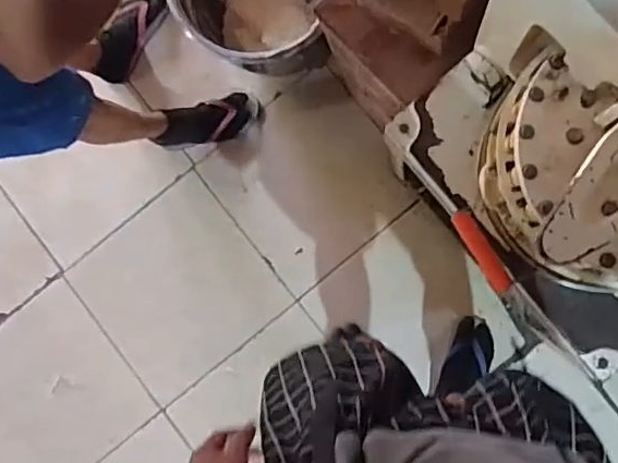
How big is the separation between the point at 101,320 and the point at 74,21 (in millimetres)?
970

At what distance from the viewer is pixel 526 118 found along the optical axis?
24.56 inches

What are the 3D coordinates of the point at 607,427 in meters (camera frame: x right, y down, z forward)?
(0.663, 0.433, 1.321)

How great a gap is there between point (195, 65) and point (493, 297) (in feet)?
2.995

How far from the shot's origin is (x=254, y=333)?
1454 mm

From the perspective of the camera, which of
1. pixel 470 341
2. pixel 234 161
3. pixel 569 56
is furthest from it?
pixel 234 161

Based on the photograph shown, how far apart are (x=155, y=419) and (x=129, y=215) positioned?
1.584 feet

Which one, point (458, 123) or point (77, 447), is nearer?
point (458, 123)

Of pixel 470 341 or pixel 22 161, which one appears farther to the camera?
pixel 22 161

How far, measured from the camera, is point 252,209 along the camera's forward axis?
1.469 meters

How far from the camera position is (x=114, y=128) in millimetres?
1199

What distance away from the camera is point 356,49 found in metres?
1.012

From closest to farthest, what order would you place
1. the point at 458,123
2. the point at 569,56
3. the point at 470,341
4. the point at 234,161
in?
the point at 569,56, the point at 458,123, the point at 470,341, the point at 234,161

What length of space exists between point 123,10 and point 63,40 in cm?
83.2

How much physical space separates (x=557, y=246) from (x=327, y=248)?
0.931 m

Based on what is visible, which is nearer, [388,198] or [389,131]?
[389,131]

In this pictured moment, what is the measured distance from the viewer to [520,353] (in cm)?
133.8

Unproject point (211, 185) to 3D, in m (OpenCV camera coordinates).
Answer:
(-0.224, -0.110, 1.471)

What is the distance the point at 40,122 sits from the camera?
0.919m

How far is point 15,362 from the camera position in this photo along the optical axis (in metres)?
1.550

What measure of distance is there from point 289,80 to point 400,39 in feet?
1.535

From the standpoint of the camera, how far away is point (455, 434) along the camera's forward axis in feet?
1.765

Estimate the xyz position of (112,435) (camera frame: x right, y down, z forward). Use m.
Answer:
(-0.449, 0.471, 1.502)
